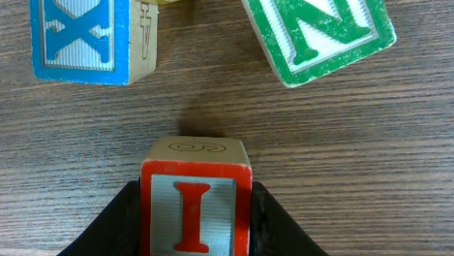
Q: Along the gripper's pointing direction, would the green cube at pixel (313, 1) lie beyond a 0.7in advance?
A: No
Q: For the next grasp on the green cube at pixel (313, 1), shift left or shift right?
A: Right
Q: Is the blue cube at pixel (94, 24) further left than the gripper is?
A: Yes
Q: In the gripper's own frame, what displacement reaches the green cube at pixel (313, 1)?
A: 2.9cm right, then 5.7cm up, then 0.7cm forward
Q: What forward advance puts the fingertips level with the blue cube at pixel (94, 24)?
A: Approx. 1.3cm
